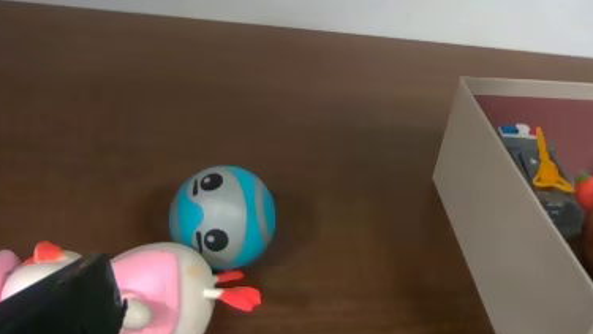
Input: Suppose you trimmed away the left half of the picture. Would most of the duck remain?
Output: No.
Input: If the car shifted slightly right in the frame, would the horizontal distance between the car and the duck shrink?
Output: No.
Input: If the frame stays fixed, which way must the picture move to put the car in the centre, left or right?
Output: Left.
